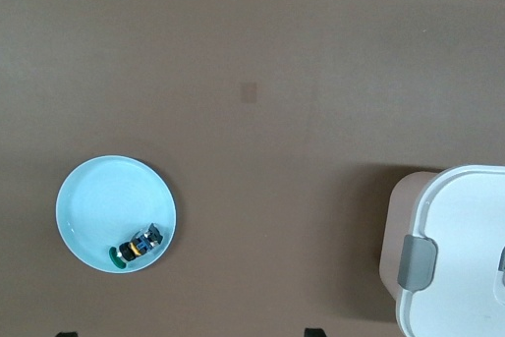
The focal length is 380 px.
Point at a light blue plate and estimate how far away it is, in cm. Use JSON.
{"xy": [113, 195], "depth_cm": 59.0}
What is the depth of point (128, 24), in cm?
54.8
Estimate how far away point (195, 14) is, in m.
0.542
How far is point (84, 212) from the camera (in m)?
0.596
